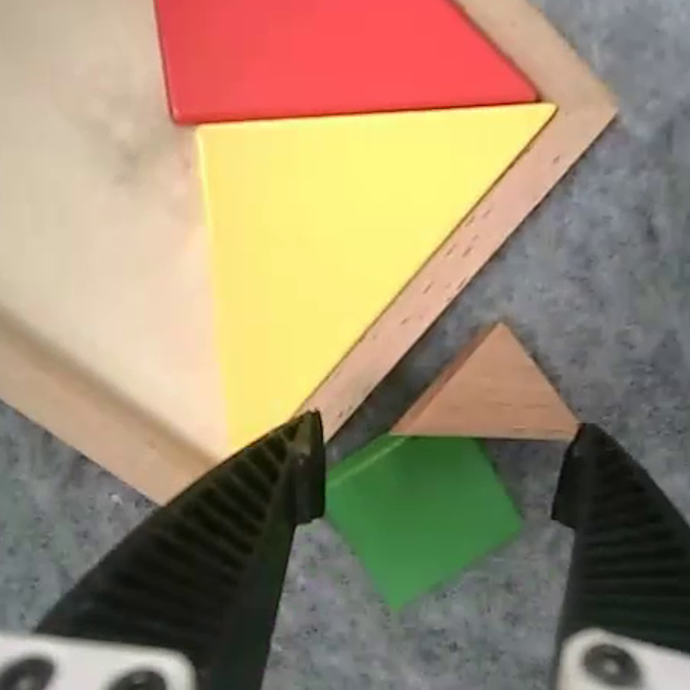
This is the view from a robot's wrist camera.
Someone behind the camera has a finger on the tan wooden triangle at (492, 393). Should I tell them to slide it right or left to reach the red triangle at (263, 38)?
left
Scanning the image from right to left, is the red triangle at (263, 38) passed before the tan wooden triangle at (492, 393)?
no
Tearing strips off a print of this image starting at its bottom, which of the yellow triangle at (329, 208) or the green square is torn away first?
the green square
